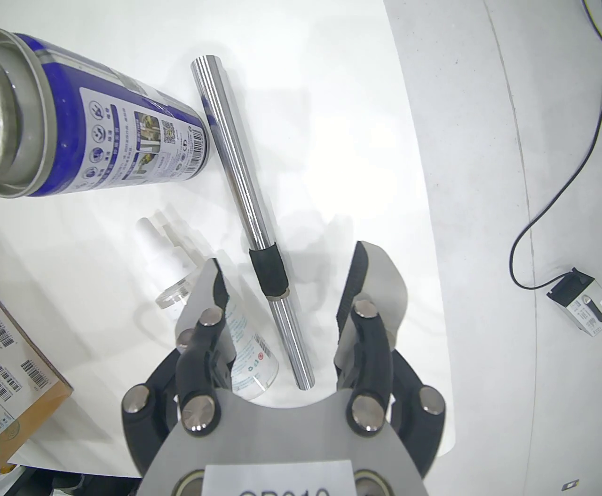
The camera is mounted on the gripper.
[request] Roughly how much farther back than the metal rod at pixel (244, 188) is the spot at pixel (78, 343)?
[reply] 8.4 cm
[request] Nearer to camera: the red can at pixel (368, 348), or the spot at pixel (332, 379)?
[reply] No red can in view, so I can't say.
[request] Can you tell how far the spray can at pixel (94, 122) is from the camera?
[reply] 6.3 cm
